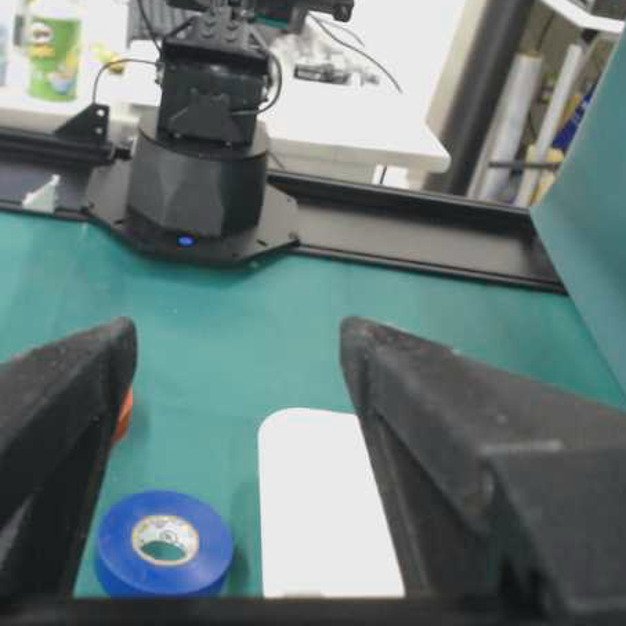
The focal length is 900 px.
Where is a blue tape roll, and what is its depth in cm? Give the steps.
Location: (177, 518)
Edge pixels: (98, 543), (232, 543)
Size in pixels = 232 − 98 = 134 px
Actual size ≈ 7.3 cm
Distance = focal length × actual size / size in pixels = 900 × 7.3 / 134 = 49.0 cm
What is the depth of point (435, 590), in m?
0.114
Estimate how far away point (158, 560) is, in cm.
50.1
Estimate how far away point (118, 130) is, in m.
1.314
